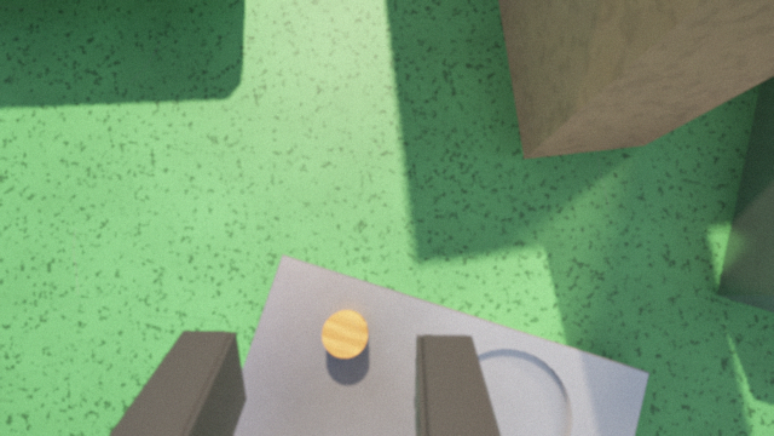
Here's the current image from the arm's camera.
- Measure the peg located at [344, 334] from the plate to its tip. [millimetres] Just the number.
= 12
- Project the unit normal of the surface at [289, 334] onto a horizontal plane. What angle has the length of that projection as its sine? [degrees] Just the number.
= 0
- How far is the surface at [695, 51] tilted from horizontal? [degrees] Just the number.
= 90
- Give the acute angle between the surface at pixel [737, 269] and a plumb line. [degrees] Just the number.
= 0
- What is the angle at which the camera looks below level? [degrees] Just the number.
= 82
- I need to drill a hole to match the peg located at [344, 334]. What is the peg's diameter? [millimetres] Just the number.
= 13
